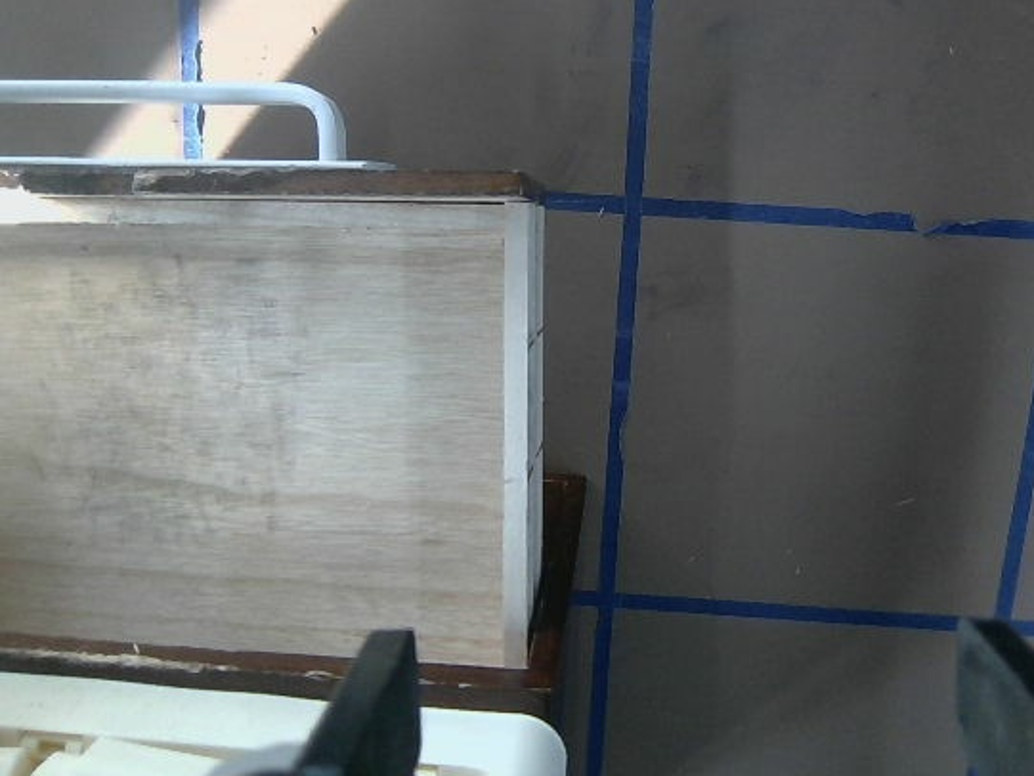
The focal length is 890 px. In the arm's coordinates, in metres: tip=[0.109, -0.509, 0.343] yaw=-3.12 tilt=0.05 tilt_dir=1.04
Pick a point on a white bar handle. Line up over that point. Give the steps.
White bar handle: pixel (14, 92)
Spot straight below the gripper: (658, 333)
Gap right in the picture: about -0.247 m
Gap up in the picture: about 0.124 m
Picture right, in the arm's axes = (cos(yaw), sin(yaw)) = (cos(-3.12), sin(-3.12)) = (-1.000, -0.022)
Picture up, in the arm's axes = (-sin(yaw), cos(yaw)) = (0.022, -1.000)
Move = gap right * picture right + gap up * picture up = -0.247 * (-1.000, -0.022) + 0.124 * (0.022, -1.000) = (0.250, -0.119) m
Goal = tip + move = (0.109, -0.509) + (0.250, -0.119) = (0.359, -0.628) m
Distance to move = sqrt(0.250^2 + (-0.119)^2) = 0.277 m
Lined up to begin with (within 0.02 m)? 0.277 >= 0.02, so no
